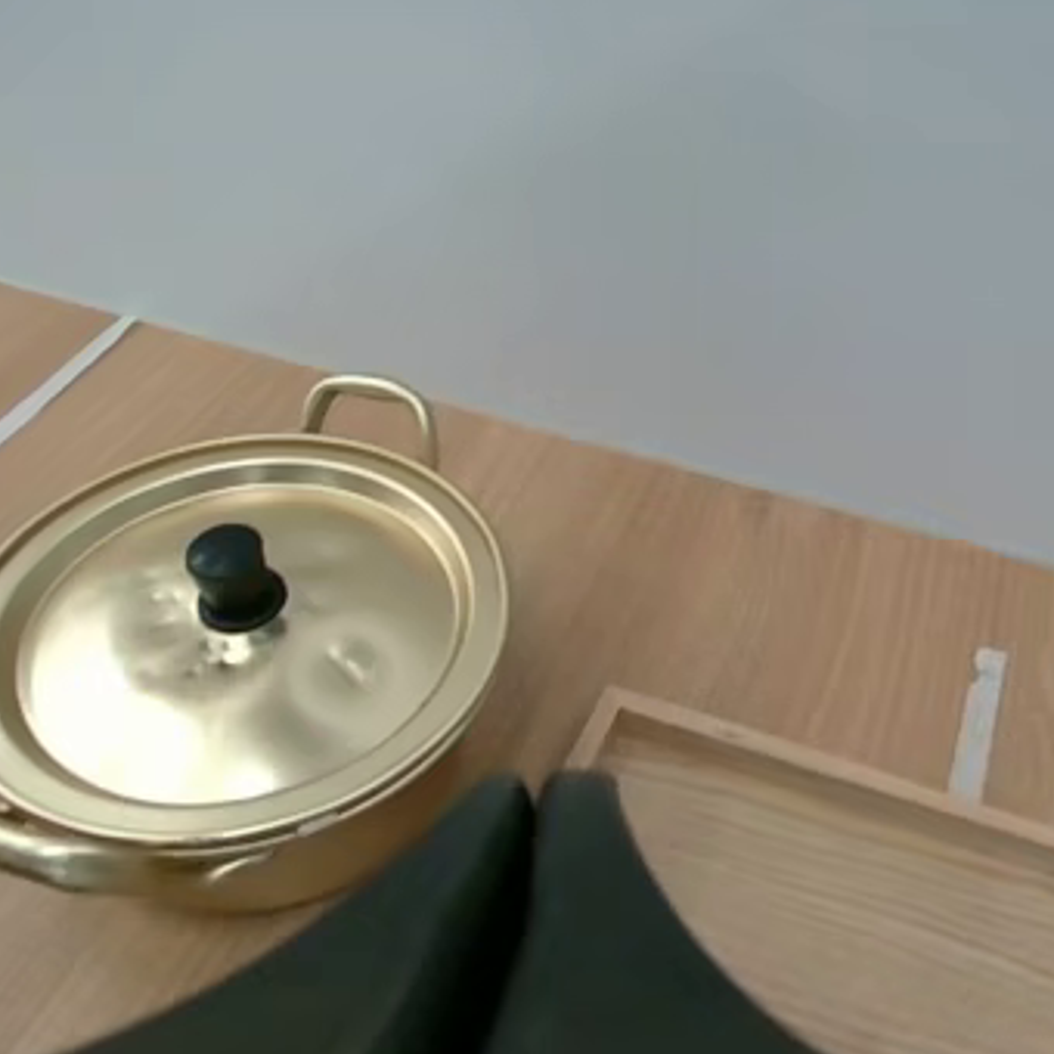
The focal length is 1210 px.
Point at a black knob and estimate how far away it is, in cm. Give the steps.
Position in the image: (240, 584)
Edges: (208, 530), (256, 627)
Apparent size = sqrt((256 - 208)**2 + (627 - 530)**2) = 108 px
True size ~ 3.3 cm
Distance from the camera = focal length * true size / apparent size = 1210 * 3.3 / 108 = 37.0 cm
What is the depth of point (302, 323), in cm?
57.5
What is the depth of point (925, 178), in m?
0.424
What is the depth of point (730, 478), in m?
0.547
